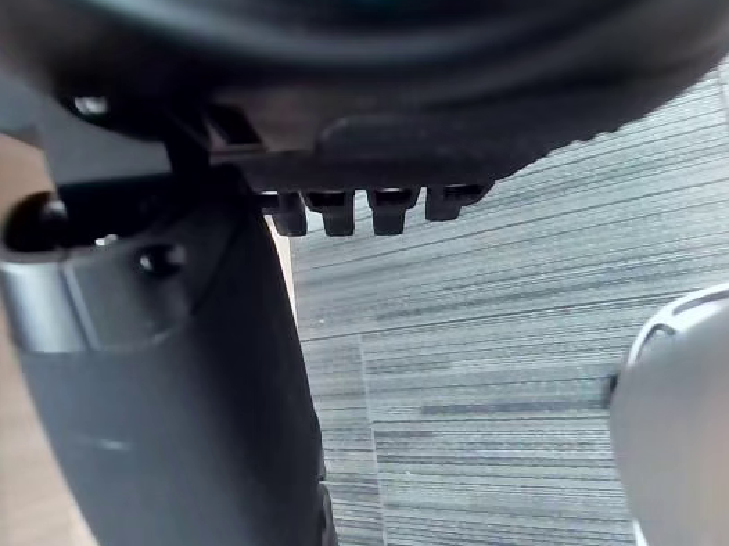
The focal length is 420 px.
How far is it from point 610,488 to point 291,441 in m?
0.572

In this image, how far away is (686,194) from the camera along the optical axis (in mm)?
499

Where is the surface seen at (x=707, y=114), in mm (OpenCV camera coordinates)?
(388, -179, 499)

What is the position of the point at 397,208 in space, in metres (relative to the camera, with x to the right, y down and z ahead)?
(0.008, -0.016, 0.107)

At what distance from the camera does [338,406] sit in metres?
0.651

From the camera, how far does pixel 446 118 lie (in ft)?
0.181

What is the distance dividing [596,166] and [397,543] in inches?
22.80

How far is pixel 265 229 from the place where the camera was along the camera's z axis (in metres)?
0.071

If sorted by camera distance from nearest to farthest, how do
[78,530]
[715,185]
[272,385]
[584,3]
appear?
[584,3]
[272,385]
[715,185]
[78,530]

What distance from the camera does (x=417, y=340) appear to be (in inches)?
24.04

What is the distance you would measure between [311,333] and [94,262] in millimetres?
648

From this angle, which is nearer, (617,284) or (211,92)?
(211,92)

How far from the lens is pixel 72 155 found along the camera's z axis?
0.051 metres

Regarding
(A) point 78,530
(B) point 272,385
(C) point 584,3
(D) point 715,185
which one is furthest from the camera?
(A) point 78,530

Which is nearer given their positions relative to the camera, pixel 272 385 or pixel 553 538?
pixel 272 385

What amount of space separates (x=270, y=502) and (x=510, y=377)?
54.1 centimetres

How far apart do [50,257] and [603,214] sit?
588mm

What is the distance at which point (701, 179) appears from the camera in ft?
1.622

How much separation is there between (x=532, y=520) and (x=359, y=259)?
1.383 feet

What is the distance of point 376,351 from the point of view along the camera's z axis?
63.4 cm

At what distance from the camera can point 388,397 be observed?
621 millimetres

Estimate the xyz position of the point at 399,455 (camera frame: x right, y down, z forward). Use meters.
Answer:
(0.052, 0.268, 0.606)

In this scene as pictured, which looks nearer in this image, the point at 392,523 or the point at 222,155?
the point at 222,155
